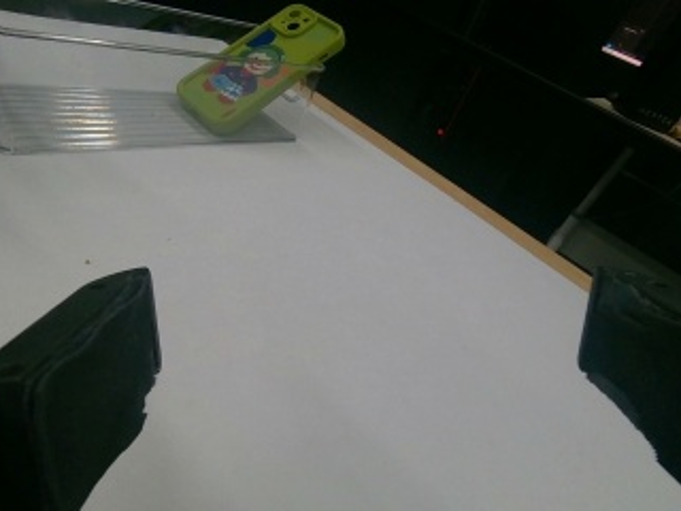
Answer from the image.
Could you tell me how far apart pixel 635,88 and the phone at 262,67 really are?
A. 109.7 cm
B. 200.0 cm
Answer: A.
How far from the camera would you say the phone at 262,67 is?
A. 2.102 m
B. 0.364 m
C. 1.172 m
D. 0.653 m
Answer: B.
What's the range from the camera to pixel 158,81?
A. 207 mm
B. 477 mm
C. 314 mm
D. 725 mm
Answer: C.
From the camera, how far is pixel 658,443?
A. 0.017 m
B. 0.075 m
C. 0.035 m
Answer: B.
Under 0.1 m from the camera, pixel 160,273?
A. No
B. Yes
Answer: A.
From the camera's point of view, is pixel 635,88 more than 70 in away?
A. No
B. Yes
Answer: A.
